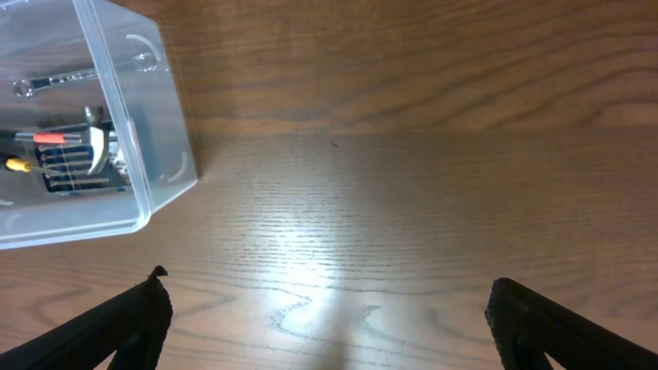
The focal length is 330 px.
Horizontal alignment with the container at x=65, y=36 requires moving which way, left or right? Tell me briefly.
Compared with the jaws, the container at x=65, y=36 is off to the left.
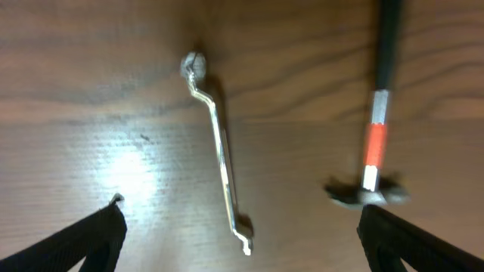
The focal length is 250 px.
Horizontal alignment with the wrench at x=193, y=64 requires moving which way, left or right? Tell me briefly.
Compared with the jaws, the wrench at x=193, y=64 is off to the left.
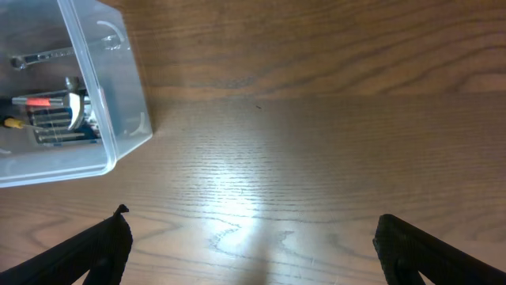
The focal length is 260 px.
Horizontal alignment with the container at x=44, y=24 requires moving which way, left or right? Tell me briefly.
Compared with the jaws, the container at x=44, y=24 is off to the left.
